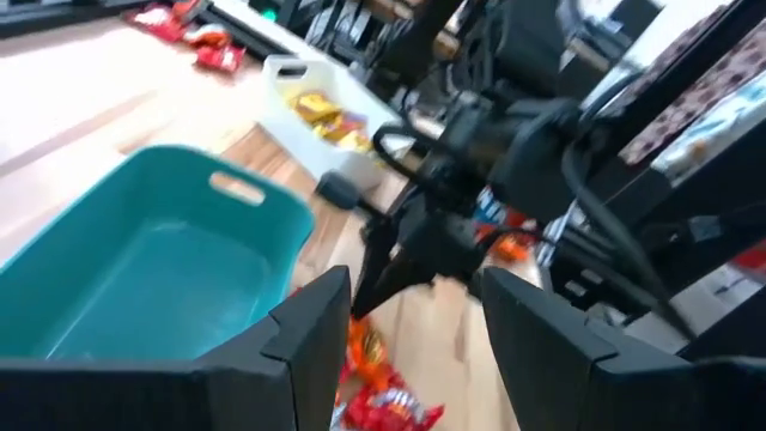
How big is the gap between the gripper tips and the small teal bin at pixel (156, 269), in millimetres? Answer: 283
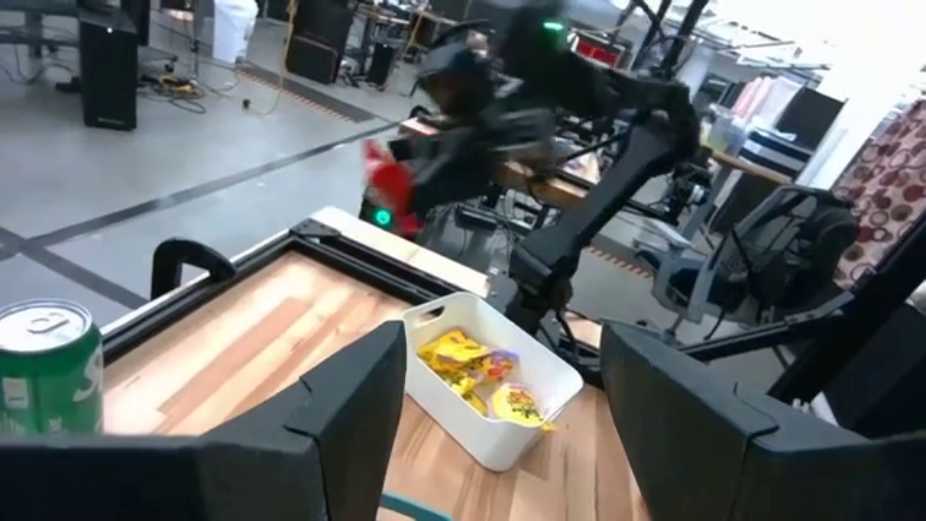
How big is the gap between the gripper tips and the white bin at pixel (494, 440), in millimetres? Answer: 389
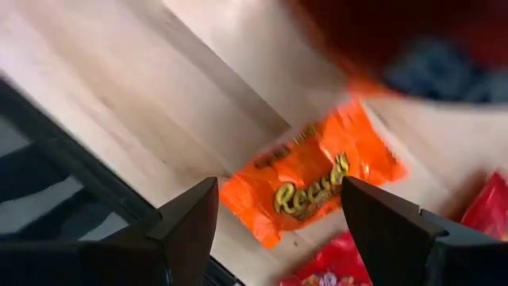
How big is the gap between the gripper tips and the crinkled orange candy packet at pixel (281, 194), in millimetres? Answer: 22
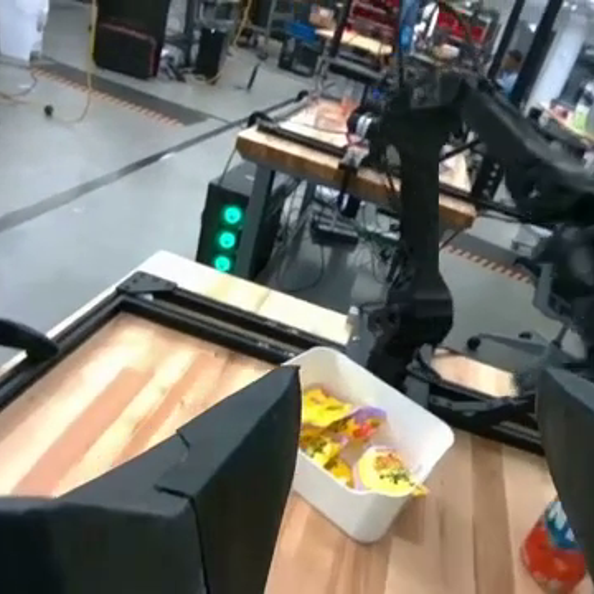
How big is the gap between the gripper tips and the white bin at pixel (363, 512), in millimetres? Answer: 427
